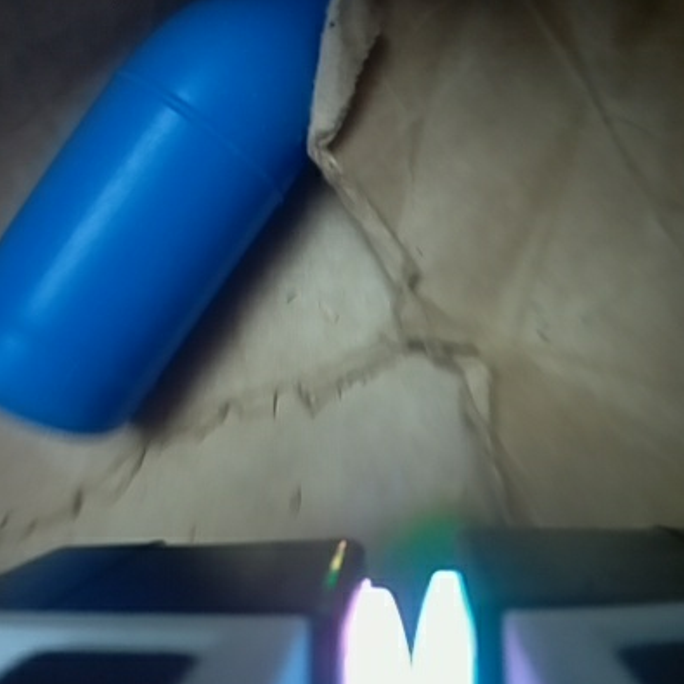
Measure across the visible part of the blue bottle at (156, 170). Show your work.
True size ≈ 3.3 cm
Edge pixels: (84, 120), (253, 237)
Apparent size = √((253 − 84)² + (237 − 120)²) = 206 px
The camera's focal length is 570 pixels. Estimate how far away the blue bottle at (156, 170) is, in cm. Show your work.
Depth = focal length × true size / apparent size = 570 × 3.3 / 206 = 9.1 cm
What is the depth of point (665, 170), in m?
0.107
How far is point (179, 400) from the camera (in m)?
0.113
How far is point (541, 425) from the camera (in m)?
0.110
